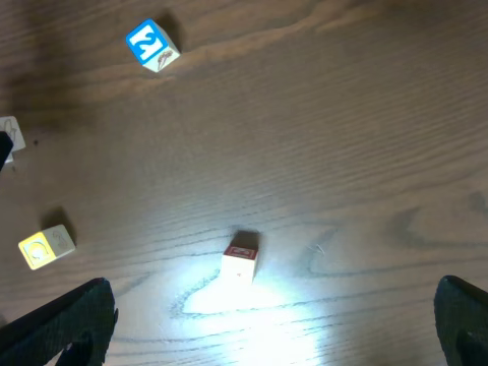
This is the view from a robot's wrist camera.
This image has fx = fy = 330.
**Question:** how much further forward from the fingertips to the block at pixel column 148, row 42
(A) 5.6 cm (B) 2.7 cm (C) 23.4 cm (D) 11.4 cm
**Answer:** C

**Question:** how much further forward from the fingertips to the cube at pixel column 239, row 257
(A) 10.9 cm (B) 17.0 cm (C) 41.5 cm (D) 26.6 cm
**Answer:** B

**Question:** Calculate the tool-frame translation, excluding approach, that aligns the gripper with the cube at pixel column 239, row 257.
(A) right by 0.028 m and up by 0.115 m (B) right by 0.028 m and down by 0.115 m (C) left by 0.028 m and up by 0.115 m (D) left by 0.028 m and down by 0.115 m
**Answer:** D

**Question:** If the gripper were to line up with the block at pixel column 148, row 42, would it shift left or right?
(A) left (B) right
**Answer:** A

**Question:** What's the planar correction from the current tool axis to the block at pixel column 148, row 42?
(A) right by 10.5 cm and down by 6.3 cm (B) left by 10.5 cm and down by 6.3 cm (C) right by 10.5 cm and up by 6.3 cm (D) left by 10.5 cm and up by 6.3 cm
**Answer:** D

